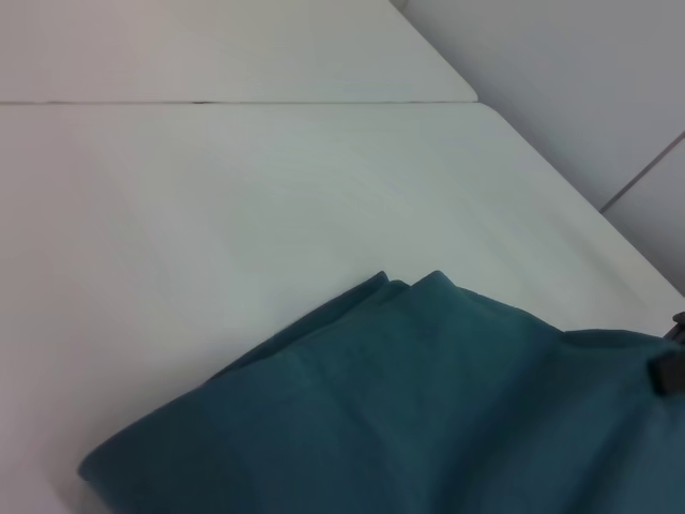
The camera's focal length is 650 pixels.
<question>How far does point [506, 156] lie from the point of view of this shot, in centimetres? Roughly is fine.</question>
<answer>approximately 73cm</answer>
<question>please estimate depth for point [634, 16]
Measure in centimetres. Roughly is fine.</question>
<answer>approximately 73cm</answer>
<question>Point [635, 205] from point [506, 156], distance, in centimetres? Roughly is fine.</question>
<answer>approximately 17cm</answer>
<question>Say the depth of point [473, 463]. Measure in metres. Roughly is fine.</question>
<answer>approximately 0.33m</answer>
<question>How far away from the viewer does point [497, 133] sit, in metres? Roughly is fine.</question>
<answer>approximately 0.76m</answer>
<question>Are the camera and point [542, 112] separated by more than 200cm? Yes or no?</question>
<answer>no</answer>
